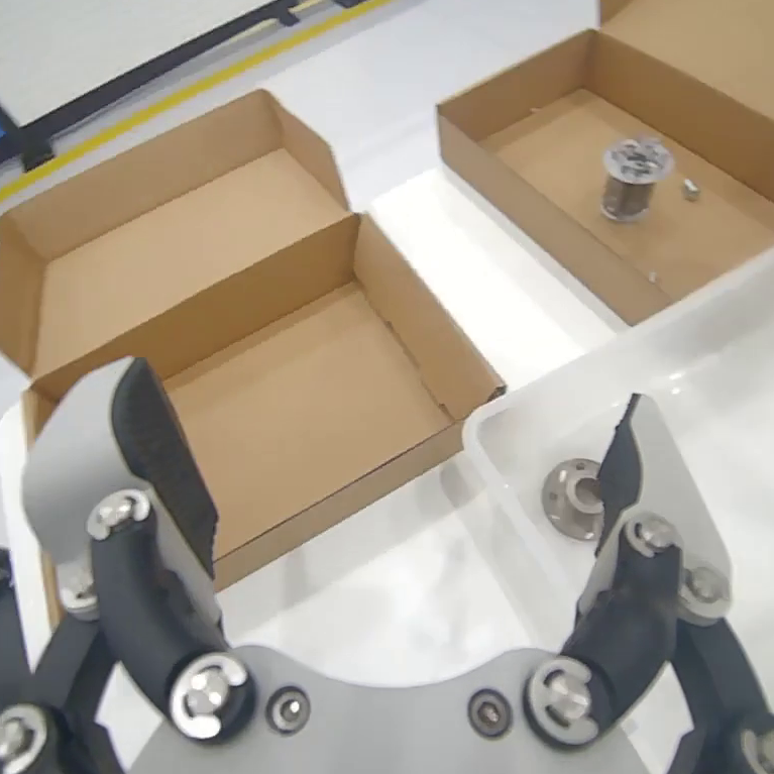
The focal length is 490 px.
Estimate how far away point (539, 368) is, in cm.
38.8
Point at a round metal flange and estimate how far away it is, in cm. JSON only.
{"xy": [569, 493], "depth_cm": 32.6}
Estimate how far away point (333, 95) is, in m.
1.65
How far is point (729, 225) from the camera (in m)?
0.42
